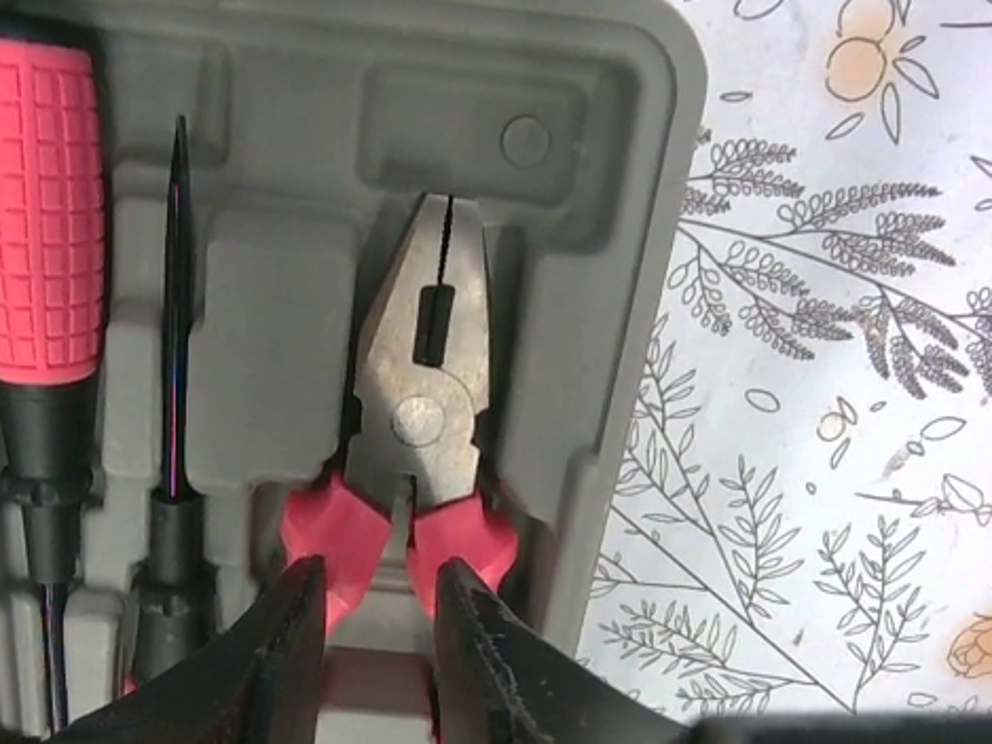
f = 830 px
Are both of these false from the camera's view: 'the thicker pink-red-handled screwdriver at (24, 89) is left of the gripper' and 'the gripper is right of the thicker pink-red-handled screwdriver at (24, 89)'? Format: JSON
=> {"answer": "no"}
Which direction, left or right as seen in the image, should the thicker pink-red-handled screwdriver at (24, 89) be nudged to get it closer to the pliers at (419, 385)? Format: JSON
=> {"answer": "right"}
